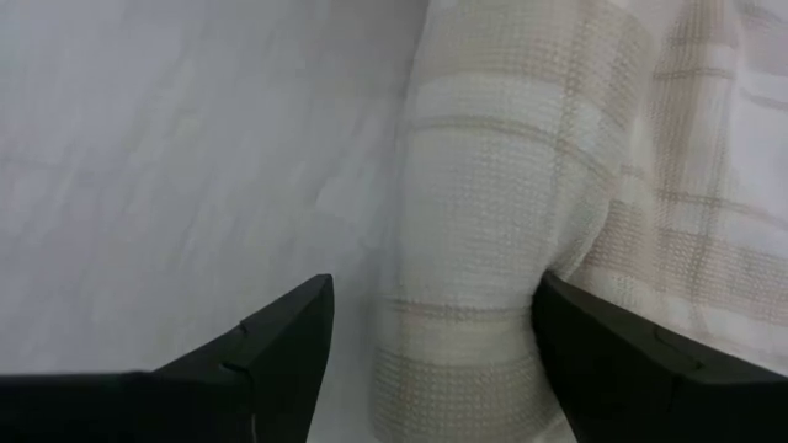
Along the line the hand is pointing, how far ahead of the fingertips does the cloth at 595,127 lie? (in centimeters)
Something like 0.8cm.

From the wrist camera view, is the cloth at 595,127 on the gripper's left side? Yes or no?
no

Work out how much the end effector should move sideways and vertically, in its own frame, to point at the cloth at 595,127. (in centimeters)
It's 4.0cm to the right and 4.3cm up in the gripper's frame.

